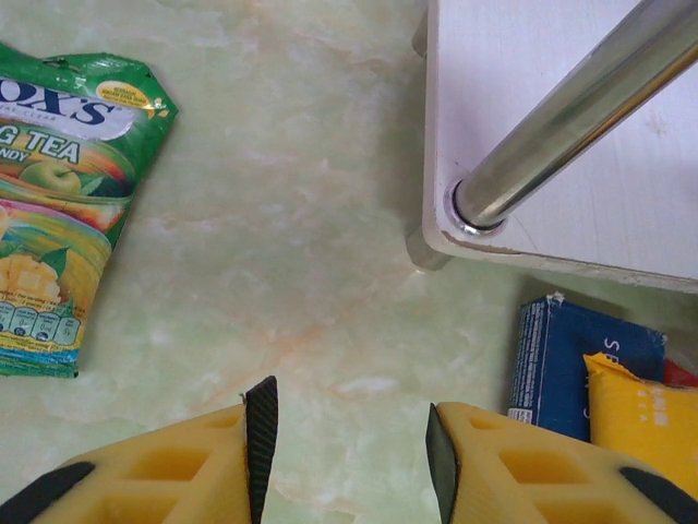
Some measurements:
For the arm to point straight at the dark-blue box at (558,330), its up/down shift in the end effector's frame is 6.9 cm down.
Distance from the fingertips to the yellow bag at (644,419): 16.7 cm.
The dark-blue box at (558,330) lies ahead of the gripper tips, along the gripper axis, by 11.2 cm.
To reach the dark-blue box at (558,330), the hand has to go right.
